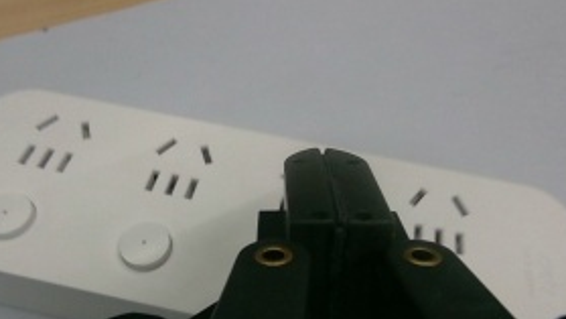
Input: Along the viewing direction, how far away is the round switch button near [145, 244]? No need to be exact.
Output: Approximately 5 inches
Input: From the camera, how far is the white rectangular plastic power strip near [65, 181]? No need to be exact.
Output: Approximately 5 inches
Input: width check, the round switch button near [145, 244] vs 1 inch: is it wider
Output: No
